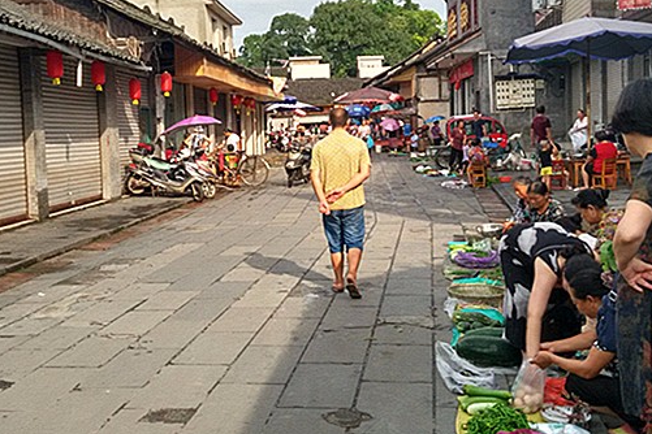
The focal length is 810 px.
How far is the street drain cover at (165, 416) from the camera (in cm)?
431.2
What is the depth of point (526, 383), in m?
4.090
